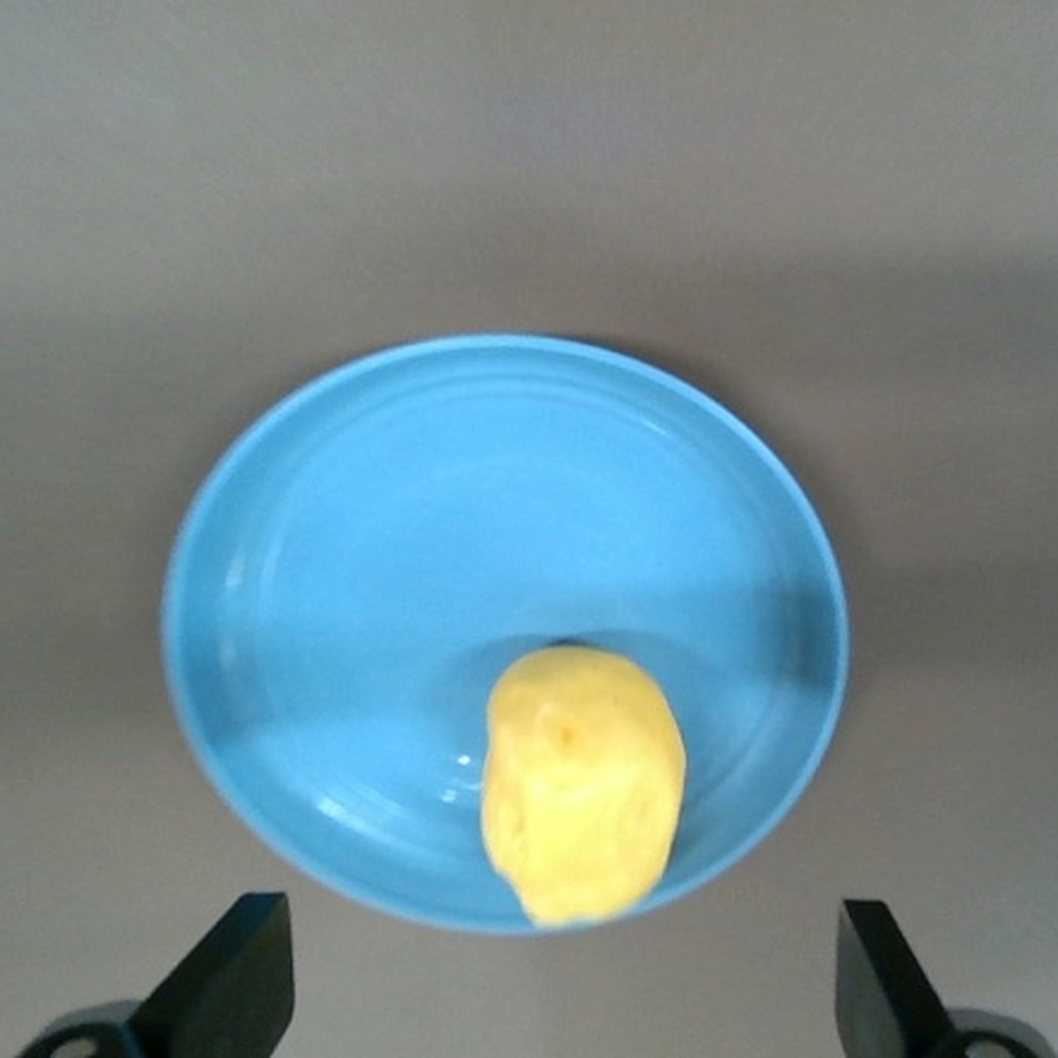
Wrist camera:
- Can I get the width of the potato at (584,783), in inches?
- about 2.3 inches
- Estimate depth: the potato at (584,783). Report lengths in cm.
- about 26.3 centimeters
